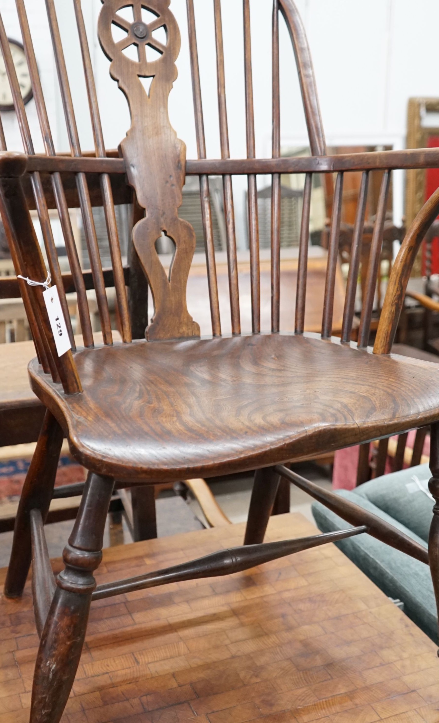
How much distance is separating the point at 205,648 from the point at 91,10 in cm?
294

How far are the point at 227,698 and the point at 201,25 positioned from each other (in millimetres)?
3202

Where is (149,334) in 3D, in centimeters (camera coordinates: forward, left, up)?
(113, 11, 4)

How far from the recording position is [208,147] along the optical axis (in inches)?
138

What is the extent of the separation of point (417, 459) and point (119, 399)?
44.7 inches

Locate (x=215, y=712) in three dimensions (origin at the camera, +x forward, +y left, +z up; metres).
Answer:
(0.87, 0.01, -0.42)

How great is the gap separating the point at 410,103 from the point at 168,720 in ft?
12.3

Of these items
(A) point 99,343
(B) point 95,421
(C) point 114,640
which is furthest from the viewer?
(A) point 99,343

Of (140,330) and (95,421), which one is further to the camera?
(140,330)

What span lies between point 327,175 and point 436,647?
10.6ft

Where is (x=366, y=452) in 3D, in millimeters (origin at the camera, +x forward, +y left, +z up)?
(1781, -352, -218)

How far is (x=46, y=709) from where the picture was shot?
683mm

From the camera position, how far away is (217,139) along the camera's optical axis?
3.58 metres

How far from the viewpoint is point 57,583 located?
2.27 ft

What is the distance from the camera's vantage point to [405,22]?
12.9 ft

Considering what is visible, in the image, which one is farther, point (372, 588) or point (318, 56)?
point (318, 56)

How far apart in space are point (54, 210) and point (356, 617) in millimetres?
2260

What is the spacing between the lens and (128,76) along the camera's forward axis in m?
1.18

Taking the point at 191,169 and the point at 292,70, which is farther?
the point at 292,70

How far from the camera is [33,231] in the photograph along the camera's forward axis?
73 cm

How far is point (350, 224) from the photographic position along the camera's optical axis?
135 inches

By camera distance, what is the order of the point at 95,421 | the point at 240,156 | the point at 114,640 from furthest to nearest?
the point at 240,156 > the point at 114,640 > the point at 95,421

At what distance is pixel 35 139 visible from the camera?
3.12 m
